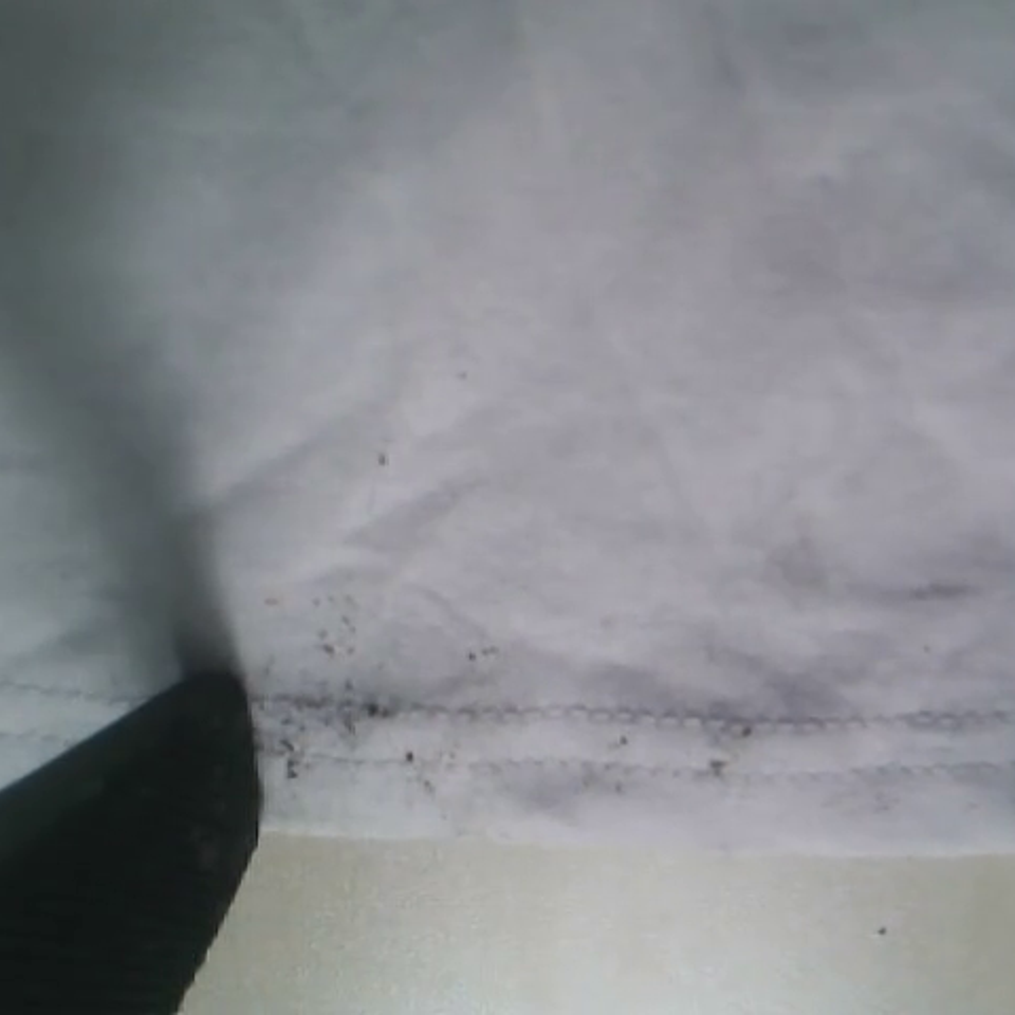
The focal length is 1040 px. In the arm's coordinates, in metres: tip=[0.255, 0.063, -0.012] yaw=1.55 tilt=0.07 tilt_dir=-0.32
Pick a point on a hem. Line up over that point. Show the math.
Hem: at (688, 730)
Going straight down, the gripper lands at: (678, 758)
Error right in the picture ≈ 0.001 m
Error up in the picture ≈ 0.005 m
Picture right, in the arm's axes = (cos(yaw), sin(yaw)) = (cos(1.55), sin(1.55)) = (0.021, 1.000)
Picture up, in the arm's axes = (-sin(yaw), cos(yaw)) = (-1.000, 0.021)
Move = error right × picture right + error up × picture up = 0.001 × (0.021, 1.000) + 0.005 × (-1.000, 0.021) = (-0.005, 0.001) m
Goal = tip + move = (0.255, 0.063) + (-0.005, 0.001) = (0.250, 0.064) m
Length of the move = √((-0.005)² + 0.001²) = 0.005 m
Lined up before moving (within 0.02 m)? 0.005 < 0.02, so yes
